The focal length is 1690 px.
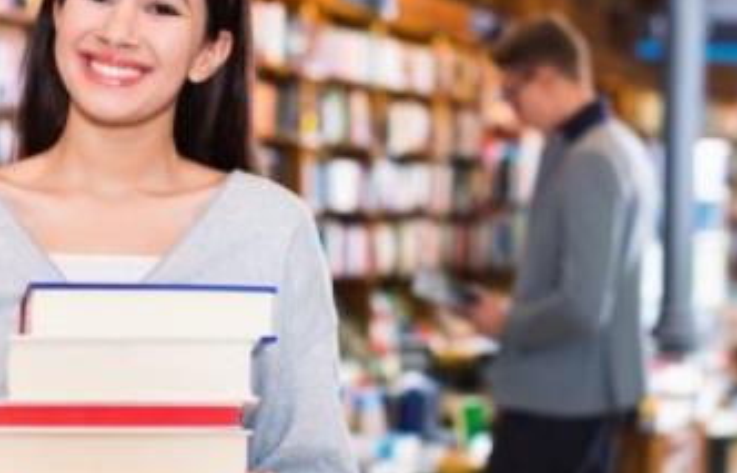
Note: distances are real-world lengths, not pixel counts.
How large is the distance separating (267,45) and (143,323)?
17.4 ft

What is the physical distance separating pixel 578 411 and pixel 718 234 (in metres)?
7.92

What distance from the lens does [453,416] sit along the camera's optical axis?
5.22 meters

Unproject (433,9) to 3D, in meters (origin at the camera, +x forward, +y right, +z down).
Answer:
(8.25, 0.32, -1.10)

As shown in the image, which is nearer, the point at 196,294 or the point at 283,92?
the point at 196,294

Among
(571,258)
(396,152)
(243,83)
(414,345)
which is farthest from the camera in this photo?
(396,152)

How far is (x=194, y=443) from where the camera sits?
47.7 inches

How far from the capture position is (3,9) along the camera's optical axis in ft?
16.4

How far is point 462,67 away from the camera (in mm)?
8777

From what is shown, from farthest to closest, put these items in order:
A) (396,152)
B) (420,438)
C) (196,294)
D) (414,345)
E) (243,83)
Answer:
(396,152)
(414,345)
(420,438)
(243,83)
(196,294)

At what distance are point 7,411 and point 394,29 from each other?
705cm

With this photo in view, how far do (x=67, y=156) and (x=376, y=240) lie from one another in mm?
6277

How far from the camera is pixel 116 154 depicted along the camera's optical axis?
147 cm

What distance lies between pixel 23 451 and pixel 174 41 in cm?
43

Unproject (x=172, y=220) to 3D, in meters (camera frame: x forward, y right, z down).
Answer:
(1.45, -0.17, -0.01)

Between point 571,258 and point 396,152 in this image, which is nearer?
point 571,258

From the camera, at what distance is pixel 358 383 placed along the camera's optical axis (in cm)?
534

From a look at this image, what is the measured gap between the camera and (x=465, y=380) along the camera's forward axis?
6.68 metres

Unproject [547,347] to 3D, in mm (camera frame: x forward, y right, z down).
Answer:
(3846, 405, 252)

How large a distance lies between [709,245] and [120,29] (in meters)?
9.99

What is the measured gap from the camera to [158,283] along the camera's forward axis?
1363 millimetres

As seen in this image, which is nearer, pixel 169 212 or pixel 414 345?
pixel 169 212

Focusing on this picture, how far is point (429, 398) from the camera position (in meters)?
5.01
